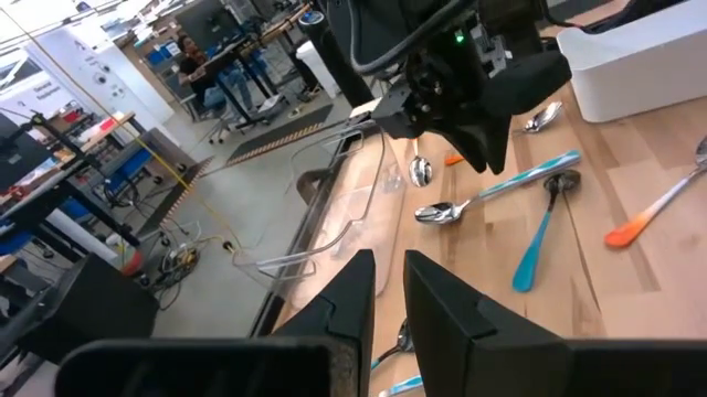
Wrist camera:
Lining my fingers up with the teal striped spoon at (440,214) takes a sideways move of 90mm to the right.
Relative to the gripper, the teal handle at (568,159) is on the right.
The scene depth at the teal handle at (568,159) is 410mm.
Along where the gripper points, the separation between its tips and the teal striped spoon at (440,214) is 310mm.
